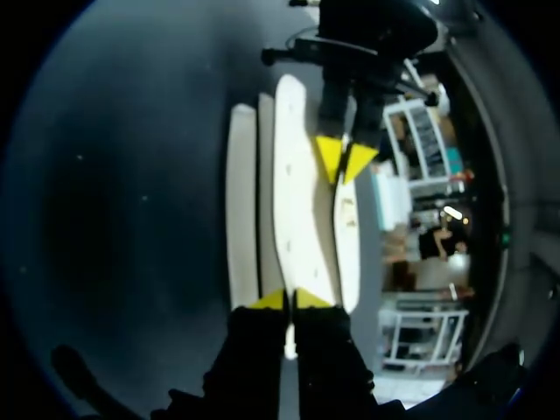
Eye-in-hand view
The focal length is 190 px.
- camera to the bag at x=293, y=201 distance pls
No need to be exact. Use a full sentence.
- The distance from the camera to the bag at x=293, y=201 comes out to 123 mm.
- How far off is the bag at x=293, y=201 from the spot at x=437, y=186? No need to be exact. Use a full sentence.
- The distance from the spot at x=437, y=186 to the bag at x=293, y=201 is 2812 mm.
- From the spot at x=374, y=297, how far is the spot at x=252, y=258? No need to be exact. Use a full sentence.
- The estimated distance from the spot at x=252, y=258 to the spot at x=374, y=297 is 413 mm.
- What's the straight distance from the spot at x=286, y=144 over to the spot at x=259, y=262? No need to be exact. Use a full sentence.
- As the crow flies, the spot at x=286, y=144 to the spot at x=259, y=262 is 90 mm.
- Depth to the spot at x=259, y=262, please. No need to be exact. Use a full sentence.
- The spot at x=259, y=262 has a depth from the camera of 143 mm.
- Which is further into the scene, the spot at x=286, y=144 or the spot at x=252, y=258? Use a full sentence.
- From the camera's viewpoint, the farther of the spot at x=286, y=144 and the spot at x=252, y=258 is the spot at x=252, y=258.
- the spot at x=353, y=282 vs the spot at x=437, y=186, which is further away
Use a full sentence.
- Of the spot at x=353, y=282 and the spot at x=437, y=186, the one with the larger depth is the spot at x=437, y=186.
